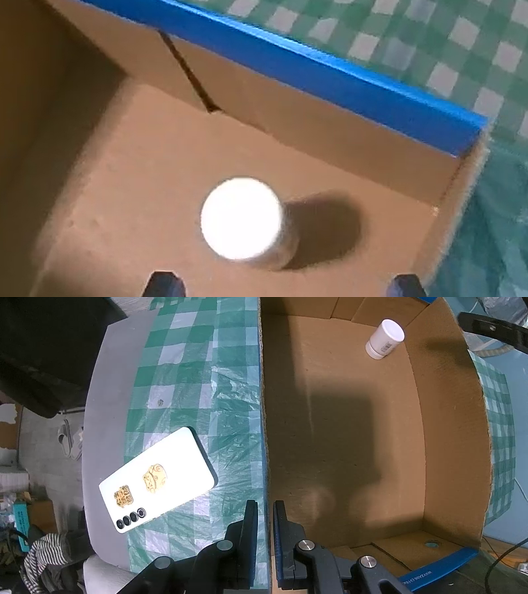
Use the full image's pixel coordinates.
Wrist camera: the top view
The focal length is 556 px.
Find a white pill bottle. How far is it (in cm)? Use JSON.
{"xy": [241, 232], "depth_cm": 20.4}
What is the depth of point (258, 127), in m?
0.27
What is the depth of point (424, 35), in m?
0.62
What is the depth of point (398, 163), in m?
0.21
